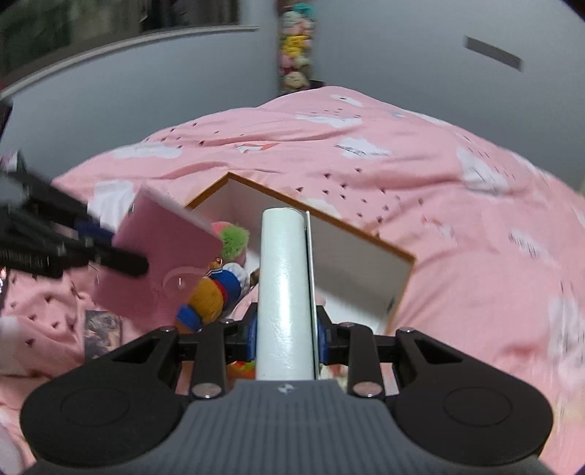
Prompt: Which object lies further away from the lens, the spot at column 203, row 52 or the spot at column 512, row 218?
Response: The spot at column 203, row 52.

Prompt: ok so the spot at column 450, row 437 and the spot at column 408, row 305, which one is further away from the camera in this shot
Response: The spot at column 408, row 305 is the farther one.

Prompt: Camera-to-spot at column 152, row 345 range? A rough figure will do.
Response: It's 8cm away.

